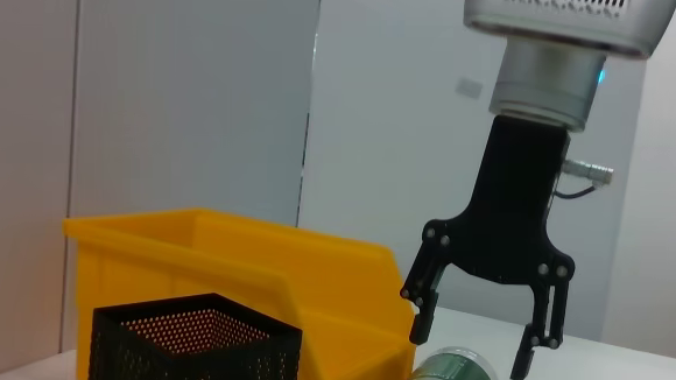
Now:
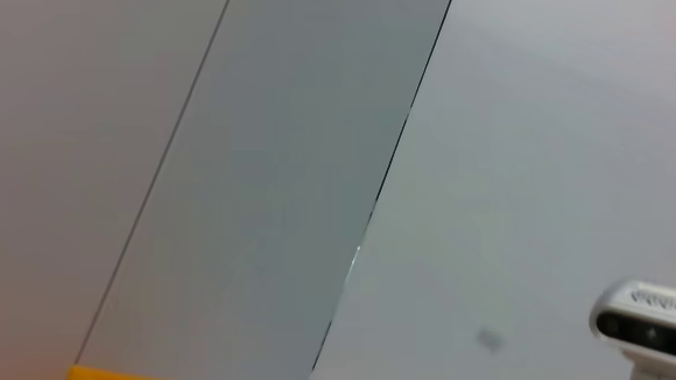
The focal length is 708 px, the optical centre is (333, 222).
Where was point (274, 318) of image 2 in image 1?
[251, 124]
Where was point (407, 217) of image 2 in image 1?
out of view
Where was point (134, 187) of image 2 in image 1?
[60, 19]
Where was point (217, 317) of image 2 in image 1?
[193, 137]
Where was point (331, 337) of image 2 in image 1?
[313, 128]
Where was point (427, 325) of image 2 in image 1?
[404, 91]
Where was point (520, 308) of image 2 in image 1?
[494, 48]
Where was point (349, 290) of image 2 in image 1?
[318, 77]
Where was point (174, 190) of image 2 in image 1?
[104, 13]
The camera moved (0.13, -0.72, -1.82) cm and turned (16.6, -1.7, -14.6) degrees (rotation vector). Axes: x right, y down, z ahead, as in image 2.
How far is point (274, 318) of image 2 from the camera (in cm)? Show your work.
Match in image 1: (251, 124)
Lens distortion: small
Corrected for the turn = (251, 124) rotated by (-16.6, 1.7, 14.6) degrees = (273, 313)
Shift in y = 313 - 318 = -5 px, too small to triangulate
Depth ≈ 80.7 cm
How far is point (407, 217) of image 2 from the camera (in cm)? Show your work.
Match in image 1: out of view, so can't triangulate
Depth ≈ 94.7 cm
